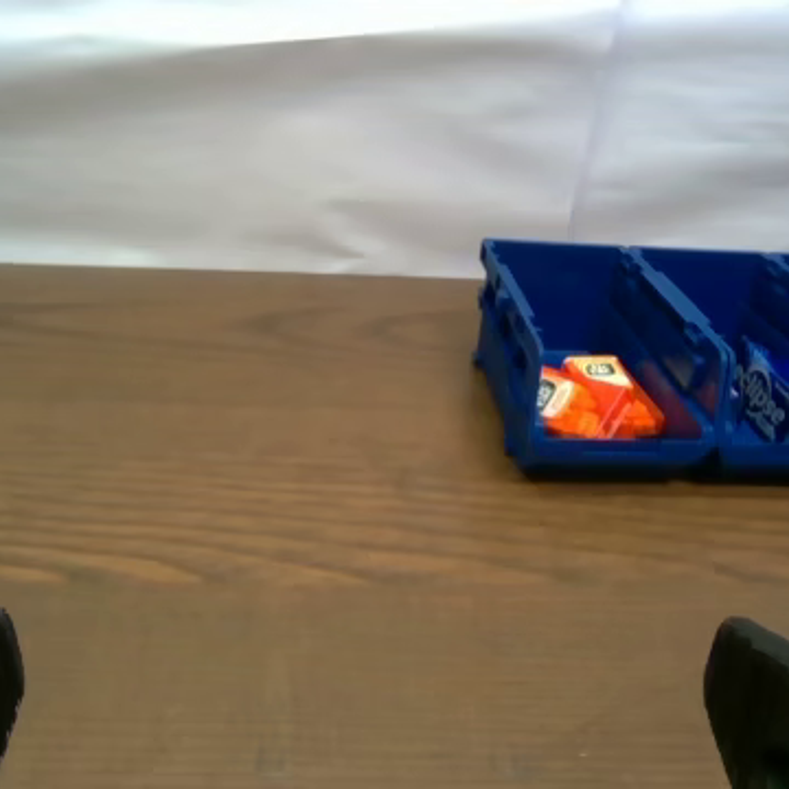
**Say whether the arm needs to shift left or right to align with the blue packet.**
Right

**Tool tip moves 70cm along its heading. Still short of the blue packet afterwards? (yes/no)**
No

